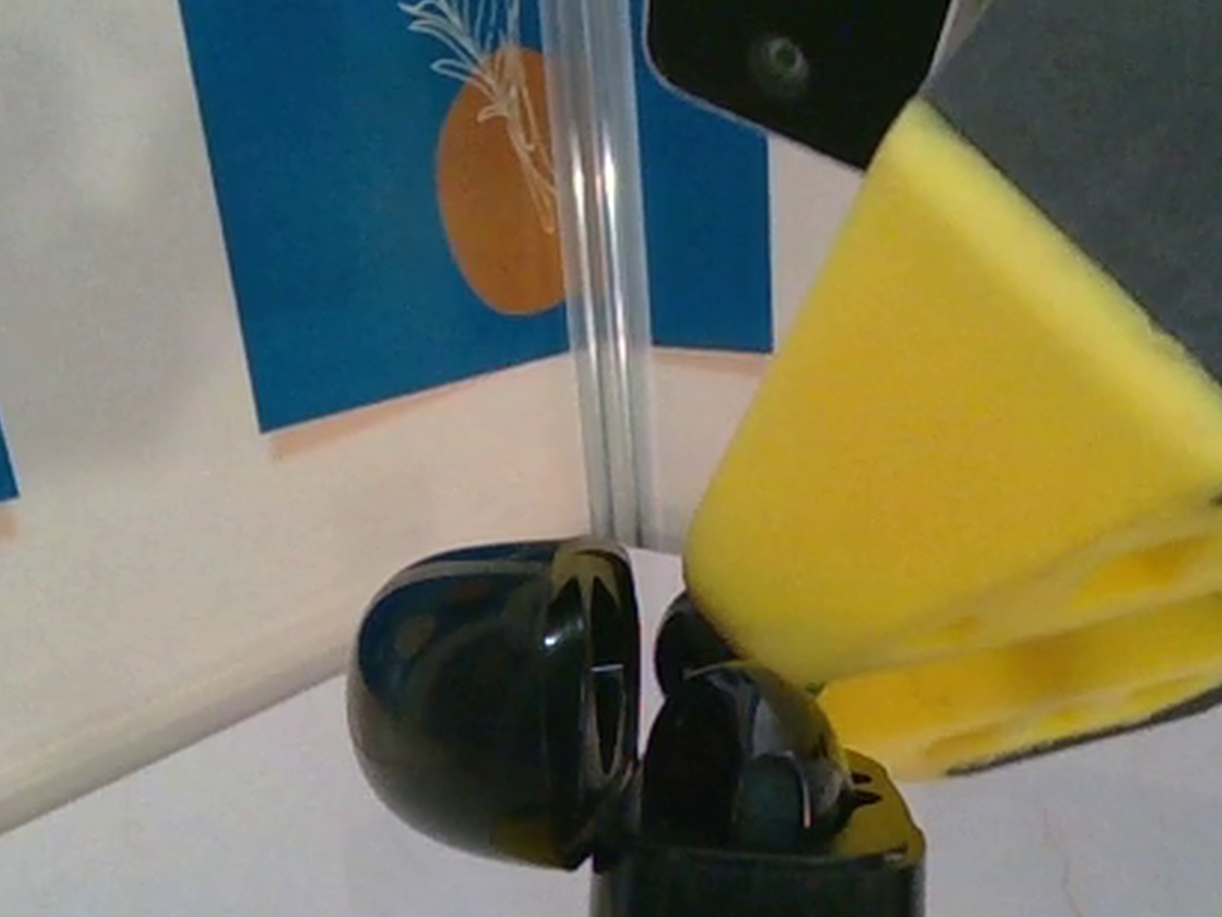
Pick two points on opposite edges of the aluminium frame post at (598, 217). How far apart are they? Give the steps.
Physical size ~ 5.7 cm
Endpoints: (557, 221), (643, 214)
Size in pixels = sqrt((643 - 557)**2 + (221 - 214)**2) = 86 px
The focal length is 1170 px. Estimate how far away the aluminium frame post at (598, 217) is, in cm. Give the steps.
Depth = focal length * physical size / size in pixels = 1170 * 5.7 / 86 = 77.5 cm
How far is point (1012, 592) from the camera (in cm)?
8.0
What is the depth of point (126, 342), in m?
0.536
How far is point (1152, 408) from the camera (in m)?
0.072
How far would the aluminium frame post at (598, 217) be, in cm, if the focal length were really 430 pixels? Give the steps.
Depth = focal length * physical size / size in pixels = 430 * 5.7 / 86 = 28.5 cm
